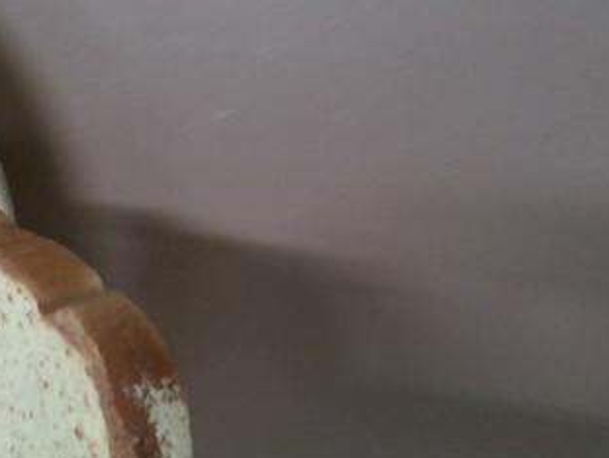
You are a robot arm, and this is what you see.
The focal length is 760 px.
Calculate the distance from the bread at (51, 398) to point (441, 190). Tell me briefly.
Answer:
The distance is about 171 mm.
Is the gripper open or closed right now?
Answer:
I can't tell, because no gripper fingers can be clearly seen in this photo.
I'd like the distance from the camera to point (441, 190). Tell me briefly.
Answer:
It's 283 mm away.
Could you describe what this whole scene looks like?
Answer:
A slice of bread with a brown crust and a pale, speckled face is partly in view at the lower left. The rest of the photo is mostly a plain greyish surface with soft, dark shadows and a few faint light marks. A bit of something whitish also shows at the left edge.
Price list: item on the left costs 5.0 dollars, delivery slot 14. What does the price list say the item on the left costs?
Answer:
The item on the left costs 5.0 dollars.
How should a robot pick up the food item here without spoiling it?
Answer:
Grip it gently, without squeezing.
